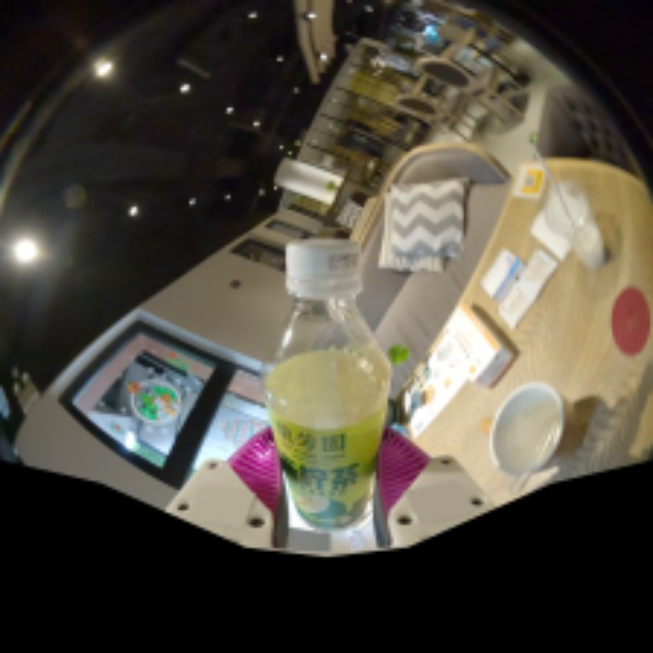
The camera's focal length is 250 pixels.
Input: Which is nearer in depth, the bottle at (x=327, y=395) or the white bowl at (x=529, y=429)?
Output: bottle
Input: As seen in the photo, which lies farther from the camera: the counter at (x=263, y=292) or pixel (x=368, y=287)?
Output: counter at (x=263, y=292)
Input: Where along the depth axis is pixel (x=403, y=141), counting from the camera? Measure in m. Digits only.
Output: 4.43
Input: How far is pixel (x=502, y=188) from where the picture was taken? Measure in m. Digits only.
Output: 0.73
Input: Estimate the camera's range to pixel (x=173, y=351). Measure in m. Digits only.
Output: 1.75
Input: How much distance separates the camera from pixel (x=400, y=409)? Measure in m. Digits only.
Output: 0.61
